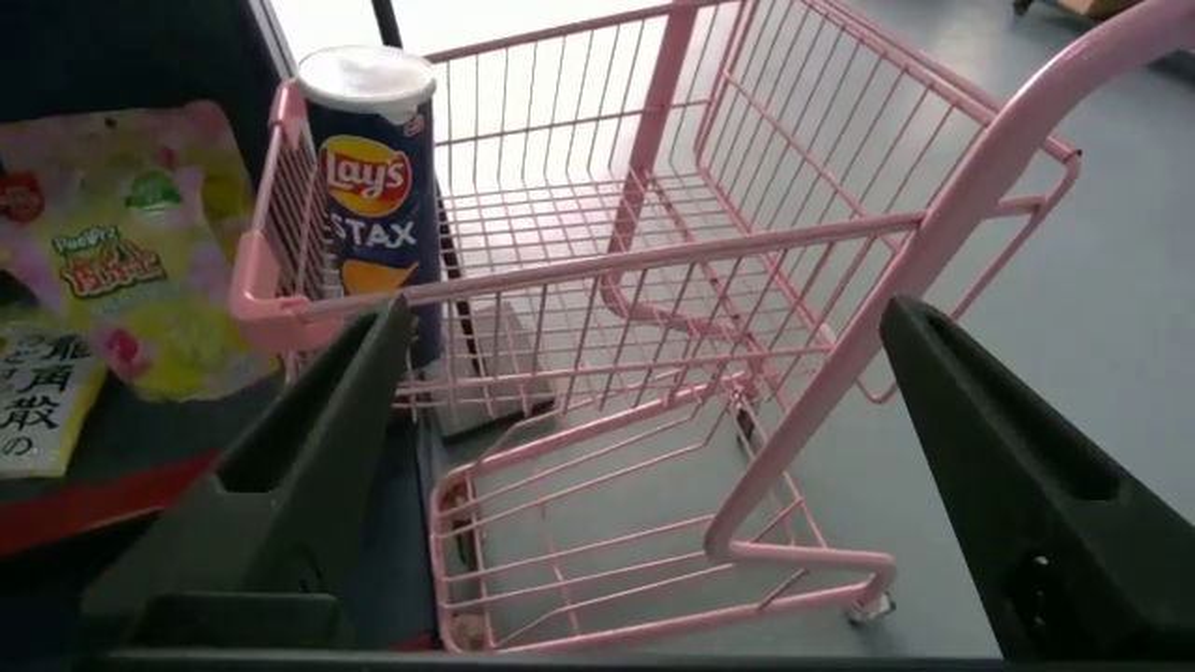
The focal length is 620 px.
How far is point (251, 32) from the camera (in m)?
0.541
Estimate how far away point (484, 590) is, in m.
0.847
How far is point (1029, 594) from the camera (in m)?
0.077
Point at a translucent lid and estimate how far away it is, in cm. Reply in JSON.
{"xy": [359, 77], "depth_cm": 30.6}
